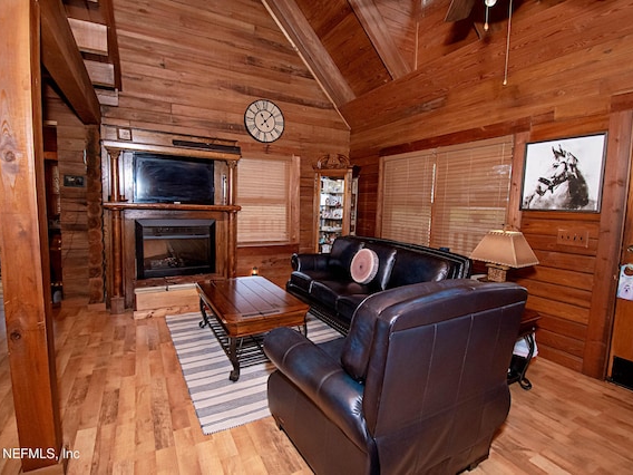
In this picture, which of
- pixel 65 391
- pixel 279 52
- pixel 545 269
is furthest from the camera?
pixel 279 52

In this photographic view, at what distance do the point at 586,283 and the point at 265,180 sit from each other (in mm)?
4014

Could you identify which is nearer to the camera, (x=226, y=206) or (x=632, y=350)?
(x=632, y=350)

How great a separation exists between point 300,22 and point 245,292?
3.79 m

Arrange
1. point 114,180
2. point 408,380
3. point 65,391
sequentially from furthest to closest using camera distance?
point 114,180, point 65,391, point 408,380

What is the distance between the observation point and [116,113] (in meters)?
4.06

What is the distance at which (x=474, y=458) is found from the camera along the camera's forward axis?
166cm

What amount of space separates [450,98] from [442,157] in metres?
0.68

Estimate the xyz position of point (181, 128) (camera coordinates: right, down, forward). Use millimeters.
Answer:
(-1835, -1473, 4411)

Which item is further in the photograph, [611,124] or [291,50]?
[291,50]

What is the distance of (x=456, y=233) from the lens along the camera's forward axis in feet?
12.8

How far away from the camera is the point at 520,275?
327 centimetres

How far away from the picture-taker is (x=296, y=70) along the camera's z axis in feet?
16.7

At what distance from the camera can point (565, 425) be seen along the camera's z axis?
210cm

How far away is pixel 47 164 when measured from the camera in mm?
5740

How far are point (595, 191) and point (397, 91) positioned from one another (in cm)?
260

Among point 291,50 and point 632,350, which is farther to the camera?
point 291,50

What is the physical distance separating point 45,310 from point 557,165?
380 cm

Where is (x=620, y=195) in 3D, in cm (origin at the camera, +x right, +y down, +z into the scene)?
(236, -33, 254)

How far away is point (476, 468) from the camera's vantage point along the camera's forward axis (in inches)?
68.5

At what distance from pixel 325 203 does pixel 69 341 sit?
367 cm

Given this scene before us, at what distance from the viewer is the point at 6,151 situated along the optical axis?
4.51ft

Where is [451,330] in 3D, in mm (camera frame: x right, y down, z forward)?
(528, 363, 1275)
